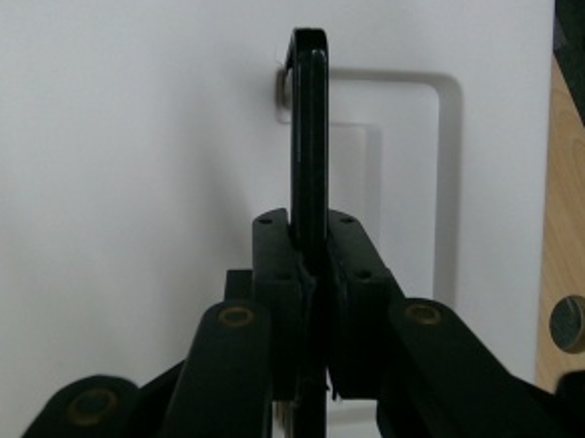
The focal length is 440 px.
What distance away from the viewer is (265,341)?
6.5 centimetres

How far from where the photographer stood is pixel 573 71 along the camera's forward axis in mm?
1165

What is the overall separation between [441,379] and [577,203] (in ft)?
1.31

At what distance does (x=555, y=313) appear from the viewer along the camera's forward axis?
1.247 feet

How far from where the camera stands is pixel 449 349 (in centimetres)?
6.5

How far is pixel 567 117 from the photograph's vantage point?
1.277ft

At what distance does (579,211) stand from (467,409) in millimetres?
404

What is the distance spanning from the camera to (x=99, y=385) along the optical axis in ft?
0.19

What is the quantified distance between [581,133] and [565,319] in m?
0.16

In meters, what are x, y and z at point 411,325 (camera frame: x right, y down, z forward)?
(0.019, 0.017, 0.070)

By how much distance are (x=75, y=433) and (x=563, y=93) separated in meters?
0.45

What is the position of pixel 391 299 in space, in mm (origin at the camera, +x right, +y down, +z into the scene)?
(17, 14, 78)

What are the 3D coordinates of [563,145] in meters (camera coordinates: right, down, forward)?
(0.233, -0.064, 0.387)

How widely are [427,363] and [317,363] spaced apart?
0.03 metres

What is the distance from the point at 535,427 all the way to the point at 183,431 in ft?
0.13

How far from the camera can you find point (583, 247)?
15.22 inches

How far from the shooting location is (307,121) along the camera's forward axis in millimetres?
86

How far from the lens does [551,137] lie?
384 millimetres
